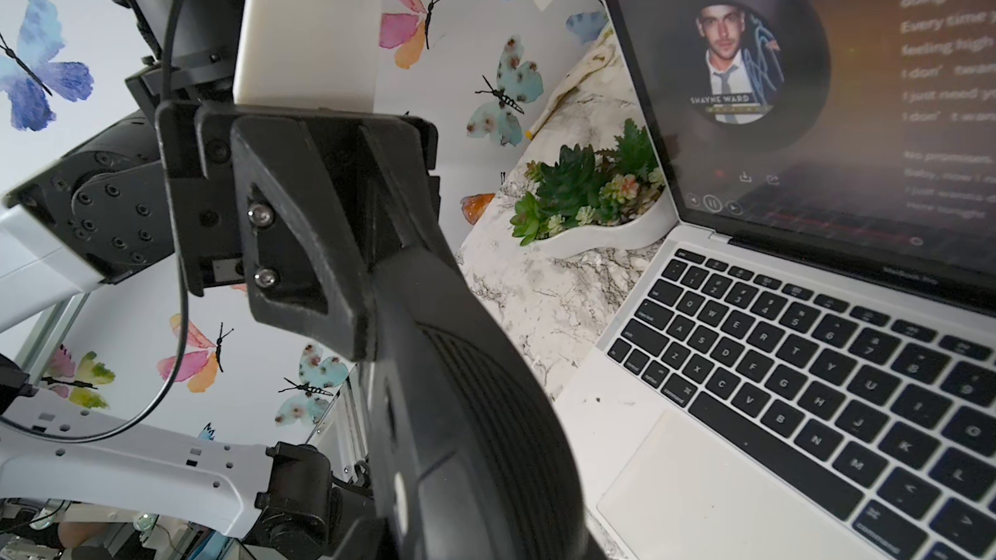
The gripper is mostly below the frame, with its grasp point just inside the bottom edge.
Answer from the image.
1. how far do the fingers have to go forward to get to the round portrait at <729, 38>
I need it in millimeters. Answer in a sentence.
The approach-axis offset between the TCP and the round portrait at <729, 38> is 194 mm.
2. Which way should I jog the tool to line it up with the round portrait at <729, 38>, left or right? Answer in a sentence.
Compared with the jaws, the round portrait at <729, 38> is off to the right.
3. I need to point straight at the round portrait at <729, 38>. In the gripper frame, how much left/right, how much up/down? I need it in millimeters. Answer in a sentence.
To center the round portrait at <729, 38> on the tool axis, the gripper moves 134 mm right and 105 mm up.
